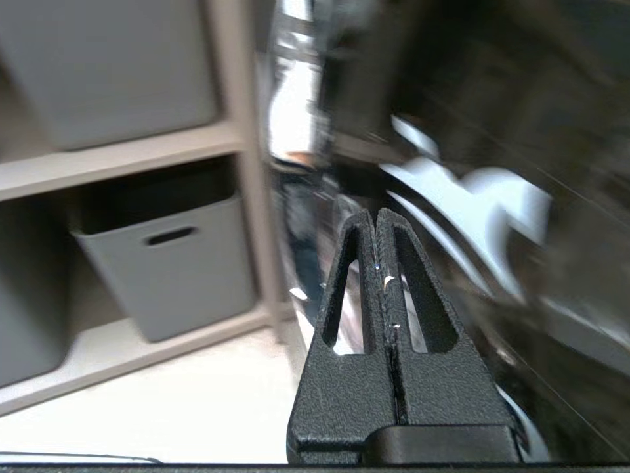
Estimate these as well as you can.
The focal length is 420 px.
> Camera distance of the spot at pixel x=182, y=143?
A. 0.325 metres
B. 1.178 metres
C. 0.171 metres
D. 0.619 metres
D
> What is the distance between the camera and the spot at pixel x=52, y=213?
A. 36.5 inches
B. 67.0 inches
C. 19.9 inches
A
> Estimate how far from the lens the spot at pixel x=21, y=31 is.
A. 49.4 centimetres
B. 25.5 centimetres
A
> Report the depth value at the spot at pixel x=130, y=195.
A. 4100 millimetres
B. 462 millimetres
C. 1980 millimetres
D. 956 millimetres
D
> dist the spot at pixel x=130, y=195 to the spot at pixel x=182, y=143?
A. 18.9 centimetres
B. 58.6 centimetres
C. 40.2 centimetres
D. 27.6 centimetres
C
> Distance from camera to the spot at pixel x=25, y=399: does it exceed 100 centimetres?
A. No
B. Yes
A
